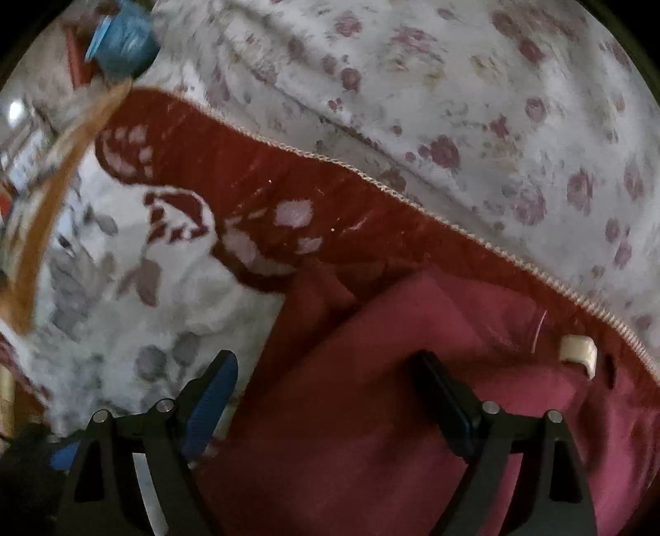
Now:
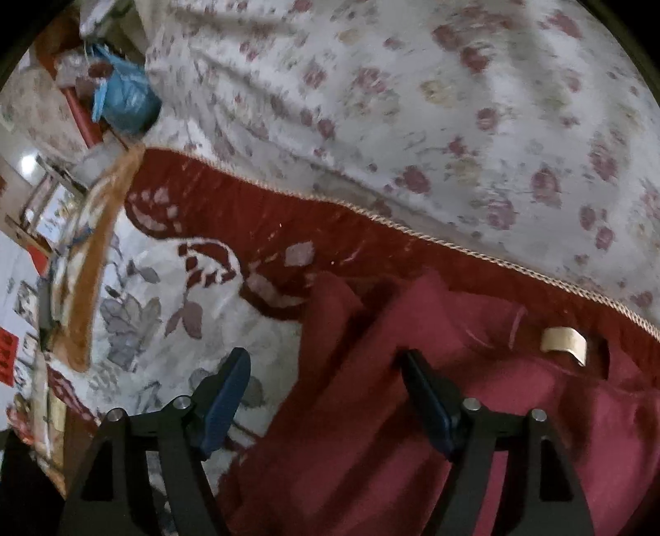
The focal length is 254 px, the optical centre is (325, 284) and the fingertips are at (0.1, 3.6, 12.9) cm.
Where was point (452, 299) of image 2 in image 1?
[469, 292]
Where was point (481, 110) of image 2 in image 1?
[531, 99]
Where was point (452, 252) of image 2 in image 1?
[467, 241]
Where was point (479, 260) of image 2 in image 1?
[495, 253]
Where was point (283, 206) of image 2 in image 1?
[276, 160]
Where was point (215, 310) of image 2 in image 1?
[177, 272]
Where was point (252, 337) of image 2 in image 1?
[222, 309]
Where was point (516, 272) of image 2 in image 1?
[531, 273]
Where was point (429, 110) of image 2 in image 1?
[476, 84]
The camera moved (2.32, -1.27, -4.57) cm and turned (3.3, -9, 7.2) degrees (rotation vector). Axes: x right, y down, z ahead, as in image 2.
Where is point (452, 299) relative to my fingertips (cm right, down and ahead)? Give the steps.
Same point in image 1: (469, 292)
Lens distortion: too large to triangulate
Depth by eye ≈ 15.9 cm
Right of the camera ≈ 8.7 cm
Down from the camera ≈ 1.1 cm
From the fingertips = (right, down, depth) - fingertips = (8.7, 1.1, 15.9) - (0.1, 3.6, 12.9) = (8.6, -2.5, 3.0) cm
Would the fingertips close on that exact spot? no
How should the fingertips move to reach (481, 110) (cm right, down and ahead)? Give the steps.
Same point in image 1: (531, 99)
Lens distortion: too large to triangulate
Depth by eye ≈ 12.2 cm
Right of the camera ≈ 11.0 cm
Down from the camera ≈ -12.2 cm
From the fingertips = (right, down, depth) - fingertips = (11.0, -12.2, 12.2) - (0.1, 3.6, 12.9) = (10.9, -15.8, -0.7) cm
Would the fingertips close on that exact spot? no
